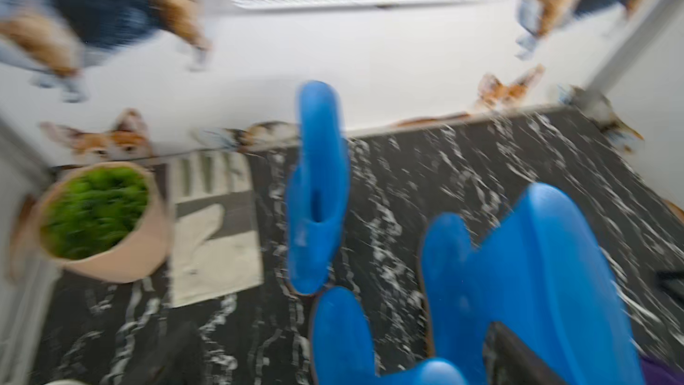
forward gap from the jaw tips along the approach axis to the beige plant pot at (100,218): 26 cm
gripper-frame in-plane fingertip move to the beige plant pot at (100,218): left by 31 cm, down by 15 cm
